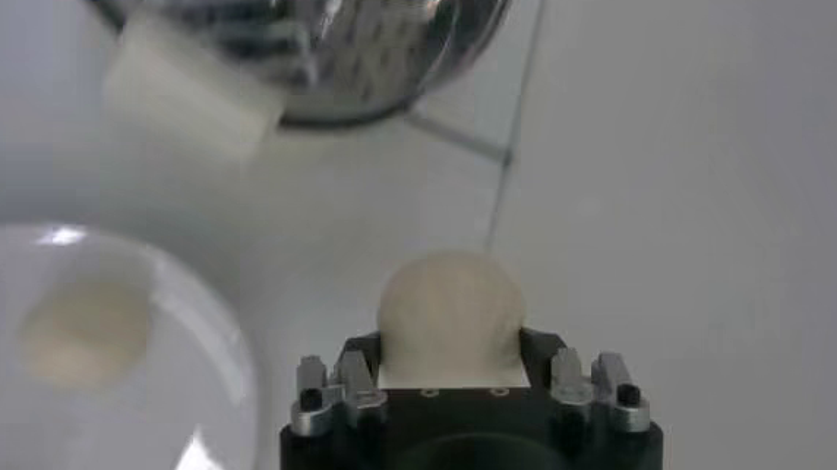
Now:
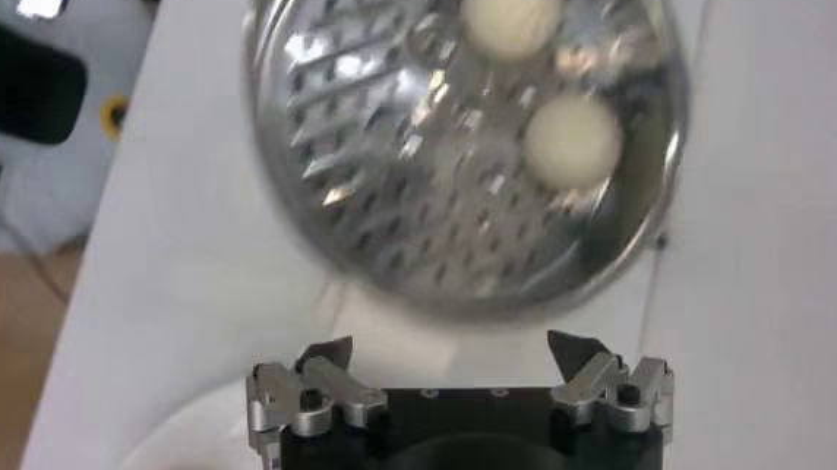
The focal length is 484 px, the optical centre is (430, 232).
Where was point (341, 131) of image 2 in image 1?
out of view
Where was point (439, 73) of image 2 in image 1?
out of view
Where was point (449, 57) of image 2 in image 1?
out of view
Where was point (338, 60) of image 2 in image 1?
out of view
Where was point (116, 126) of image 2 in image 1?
out of view
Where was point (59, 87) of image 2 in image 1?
out of view
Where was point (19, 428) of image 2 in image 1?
out of view
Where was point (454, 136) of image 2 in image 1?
out of view
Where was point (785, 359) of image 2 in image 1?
[607, 278]
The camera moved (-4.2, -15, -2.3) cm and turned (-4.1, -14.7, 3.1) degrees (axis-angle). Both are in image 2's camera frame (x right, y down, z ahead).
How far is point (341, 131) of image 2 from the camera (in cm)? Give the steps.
Same point in image 1: out of view, so can't triangulate
Estimated depth ≈ 33.6 cm
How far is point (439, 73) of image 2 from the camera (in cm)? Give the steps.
Same point in image 1: out of view, so can't triangulate
Estimated depth ≈ 35.9 cm
